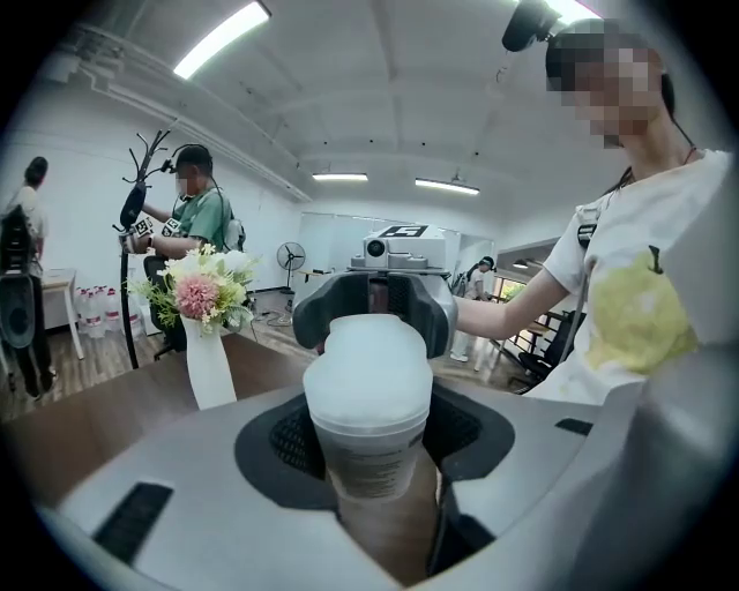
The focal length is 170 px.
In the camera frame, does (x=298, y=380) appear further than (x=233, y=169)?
No

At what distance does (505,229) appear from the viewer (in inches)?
140.96

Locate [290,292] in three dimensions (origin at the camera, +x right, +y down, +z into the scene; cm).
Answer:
(-210.2, -2.7, 433.6)

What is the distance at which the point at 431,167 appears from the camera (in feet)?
10.461

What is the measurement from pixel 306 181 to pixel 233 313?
5291 mm

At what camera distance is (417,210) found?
392.5 centimetres

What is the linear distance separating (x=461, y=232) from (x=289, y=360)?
444.5cm

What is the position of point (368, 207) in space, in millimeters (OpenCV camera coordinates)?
(-44, -2167, 4100)

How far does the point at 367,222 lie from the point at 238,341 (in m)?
4.107

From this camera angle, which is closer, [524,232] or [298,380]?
[298,380]

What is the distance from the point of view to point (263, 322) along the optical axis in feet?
7.586

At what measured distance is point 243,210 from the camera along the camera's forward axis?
2795 millimetres

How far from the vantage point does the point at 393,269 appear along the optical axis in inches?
6.17

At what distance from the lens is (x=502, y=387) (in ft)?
5.516

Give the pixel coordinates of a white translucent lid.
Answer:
(367,369)

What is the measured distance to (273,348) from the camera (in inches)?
69.76

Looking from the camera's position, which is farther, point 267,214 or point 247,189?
point 267,214

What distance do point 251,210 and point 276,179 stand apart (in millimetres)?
845
